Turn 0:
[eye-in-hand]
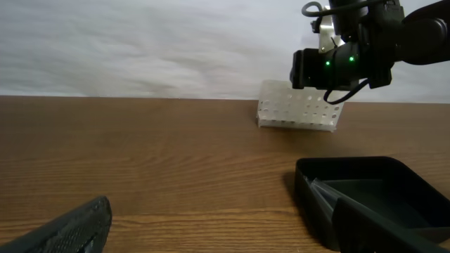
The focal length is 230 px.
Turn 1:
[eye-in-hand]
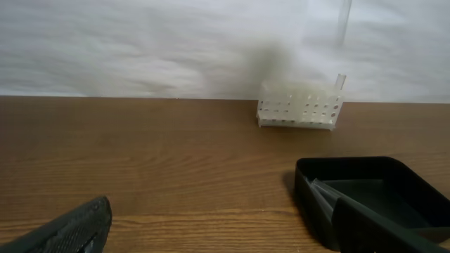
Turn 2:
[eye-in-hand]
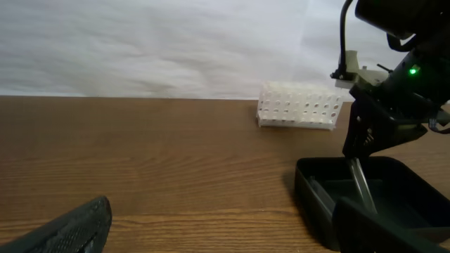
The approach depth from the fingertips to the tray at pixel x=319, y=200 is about 0.152 metres.
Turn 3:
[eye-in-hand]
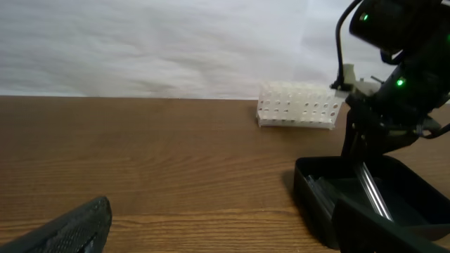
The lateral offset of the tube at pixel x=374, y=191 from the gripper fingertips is 0.209 metres to the right.
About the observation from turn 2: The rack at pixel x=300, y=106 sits 0.448 metres from the gripper's fingertips.
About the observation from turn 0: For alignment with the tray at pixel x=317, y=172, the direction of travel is right.
